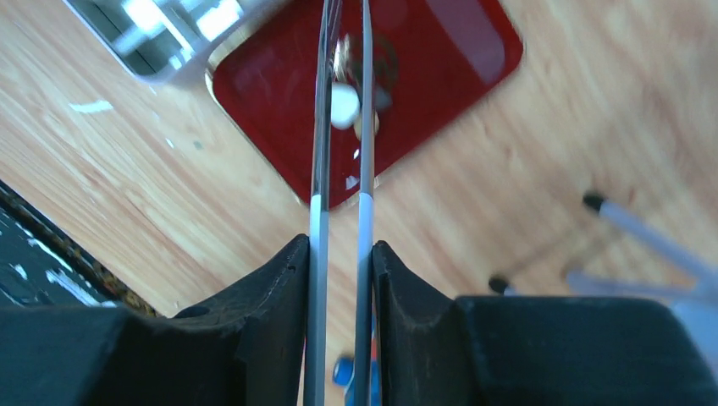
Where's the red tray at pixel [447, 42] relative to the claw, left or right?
right
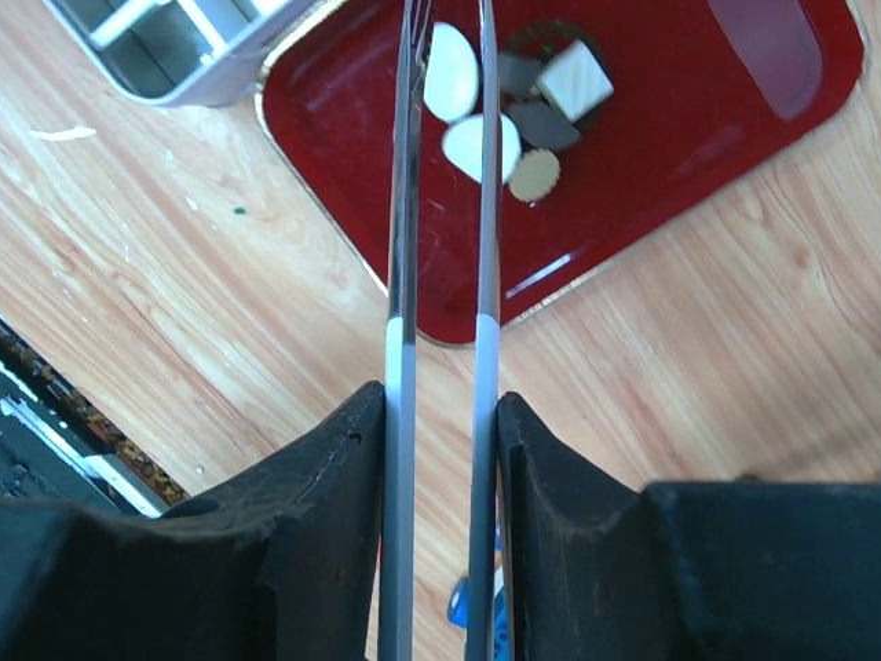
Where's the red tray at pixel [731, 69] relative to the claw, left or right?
right
